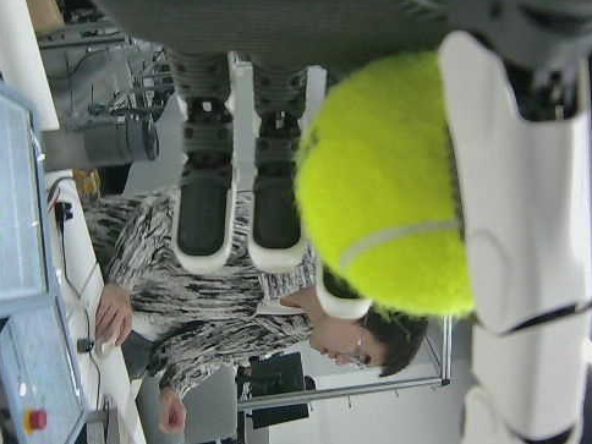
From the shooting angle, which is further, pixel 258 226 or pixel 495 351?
pixel 258 226

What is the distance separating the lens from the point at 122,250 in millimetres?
1281

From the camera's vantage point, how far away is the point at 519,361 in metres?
0.082

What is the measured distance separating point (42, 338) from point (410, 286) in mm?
791

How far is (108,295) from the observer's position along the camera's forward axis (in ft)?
4.034

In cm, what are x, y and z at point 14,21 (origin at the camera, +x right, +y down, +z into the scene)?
(-47.8, -34.1, 93.9)

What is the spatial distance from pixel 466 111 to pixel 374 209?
3.1cm

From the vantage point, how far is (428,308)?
0.111 meters

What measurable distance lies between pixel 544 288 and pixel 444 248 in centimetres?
2.6

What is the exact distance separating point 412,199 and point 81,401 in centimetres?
92.5

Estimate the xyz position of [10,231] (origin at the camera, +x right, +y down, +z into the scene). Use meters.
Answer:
(-0.336, 0.011, 0.659)

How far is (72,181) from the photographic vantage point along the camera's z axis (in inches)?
43.62

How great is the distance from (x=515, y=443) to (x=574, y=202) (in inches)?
1.50

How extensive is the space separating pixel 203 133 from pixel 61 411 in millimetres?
776

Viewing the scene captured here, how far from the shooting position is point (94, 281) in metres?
1.194

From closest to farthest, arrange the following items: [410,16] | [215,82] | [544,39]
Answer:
[544,39] < [410,16] < [215,82]

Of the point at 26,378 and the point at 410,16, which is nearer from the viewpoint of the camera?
the point at 410,16

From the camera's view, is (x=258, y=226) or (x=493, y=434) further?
(x=258, y=226)

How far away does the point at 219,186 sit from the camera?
189 millimetres

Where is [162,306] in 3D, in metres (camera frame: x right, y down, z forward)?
(-0.324, 0.204, 1.365)

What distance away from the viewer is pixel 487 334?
84mm

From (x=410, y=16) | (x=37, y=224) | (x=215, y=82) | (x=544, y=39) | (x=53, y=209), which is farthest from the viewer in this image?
(x=53, y=209)

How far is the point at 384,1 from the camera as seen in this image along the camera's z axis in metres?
0.084
